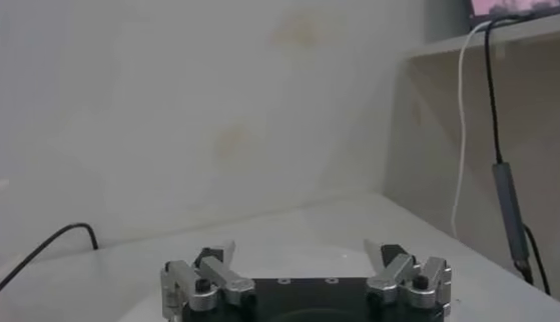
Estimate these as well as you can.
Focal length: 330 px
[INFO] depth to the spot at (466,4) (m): 0.572
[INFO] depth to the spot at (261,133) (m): 0.601
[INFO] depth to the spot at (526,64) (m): 0.682
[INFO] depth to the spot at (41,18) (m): 0.497
